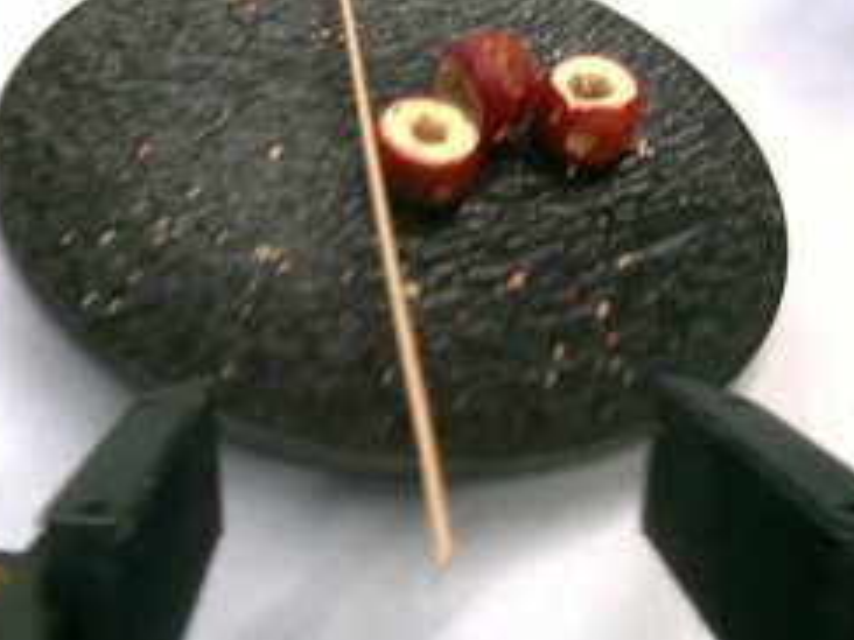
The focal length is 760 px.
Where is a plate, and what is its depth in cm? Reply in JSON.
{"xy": [596, 278], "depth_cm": 19.5}
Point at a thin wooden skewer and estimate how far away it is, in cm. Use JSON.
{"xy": [418, 400], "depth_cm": 16.1}
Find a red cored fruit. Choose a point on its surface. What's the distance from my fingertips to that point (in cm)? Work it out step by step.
Where the fingertips would meet: at (418, 439), depth ≈ 11.4 cm
Red cored fruit: at (586, 113), depth ≈ 20.8 cm
Forward = object depth − fingertip depth = 20.8 − 11.4 = 9.4 cm
Right of the fingertips ≈ 5.4 cm
Down from the fingertips ≈ -8.3 cm
Distance = √(forward² + right² + down²) = √(9.4² + 5.4² + (-8.3)²) = 13.7 cm
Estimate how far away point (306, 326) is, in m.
0.17
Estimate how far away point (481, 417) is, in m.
0.16
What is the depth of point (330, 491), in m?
0.17
